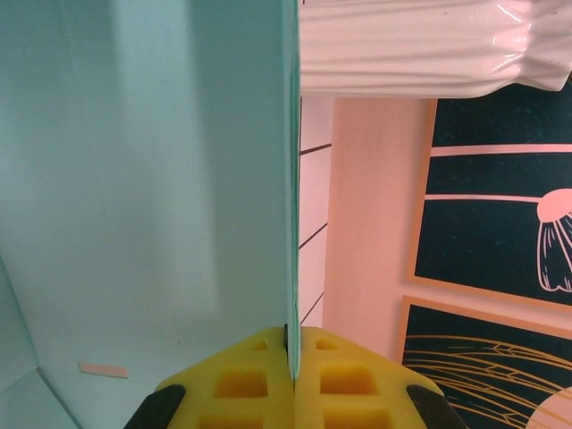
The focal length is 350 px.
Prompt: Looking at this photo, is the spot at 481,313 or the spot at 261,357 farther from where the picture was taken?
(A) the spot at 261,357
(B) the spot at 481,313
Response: B

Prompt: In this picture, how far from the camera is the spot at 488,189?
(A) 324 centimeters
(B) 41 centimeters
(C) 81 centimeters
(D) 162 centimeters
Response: B

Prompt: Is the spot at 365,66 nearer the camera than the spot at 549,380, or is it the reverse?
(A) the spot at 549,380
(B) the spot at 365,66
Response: B

